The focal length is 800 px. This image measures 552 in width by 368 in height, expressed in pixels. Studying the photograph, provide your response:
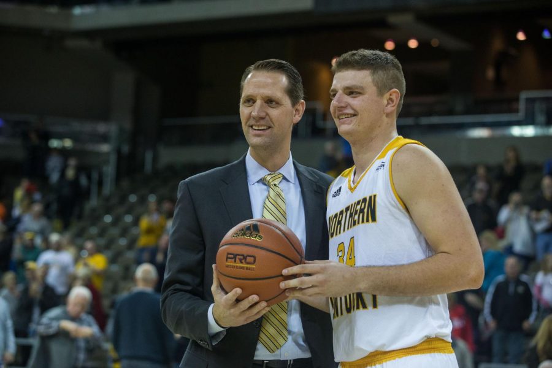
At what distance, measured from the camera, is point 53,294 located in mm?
11430

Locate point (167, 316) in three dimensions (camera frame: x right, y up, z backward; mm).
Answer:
(-476, -584, -3498)

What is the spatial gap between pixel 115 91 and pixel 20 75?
2532 mm

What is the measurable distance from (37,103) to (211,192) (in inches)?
745

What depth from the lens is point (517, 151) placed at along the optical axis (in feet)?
42.5

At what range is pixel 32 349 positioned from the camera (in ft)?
34.6

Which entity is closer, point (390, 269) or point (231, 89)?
point (390, 269)

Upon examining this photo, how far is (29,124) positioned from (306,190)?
53.5ft

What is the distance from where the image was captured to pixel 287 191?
382cm

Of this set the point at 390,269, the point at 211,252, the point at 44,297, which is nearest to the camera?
the point at 390,269

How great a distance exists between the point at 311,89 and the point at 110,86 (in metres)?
5.57

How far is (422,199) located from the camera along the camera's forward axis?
299 cm

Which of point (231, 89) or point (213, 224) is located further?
point (231, 89)

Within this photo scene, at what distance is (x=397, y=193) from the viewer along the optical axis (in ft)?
10.1

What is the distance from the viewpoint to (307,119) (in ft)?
58.3

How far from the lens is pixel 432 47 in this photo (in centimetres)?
2156

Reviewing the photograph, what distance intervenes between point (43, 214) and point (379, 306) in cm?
1470

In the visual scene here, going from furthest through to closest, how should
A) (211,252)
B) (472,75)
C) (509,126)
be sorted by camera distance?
(472,75), (509,126), (211,252)

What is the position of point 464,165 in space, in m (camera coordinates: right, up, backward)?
(3.71, 0.37, -15.65)

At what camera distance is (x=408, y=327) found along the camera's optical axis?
303 centimetres

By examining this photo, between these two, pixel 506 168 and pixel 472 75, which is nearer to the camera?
pixel 506 168

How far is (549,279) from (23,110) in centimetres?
1581

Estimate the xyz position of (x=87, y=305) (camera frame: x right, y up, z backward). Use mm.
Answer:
(-2203, -1422, -9297)
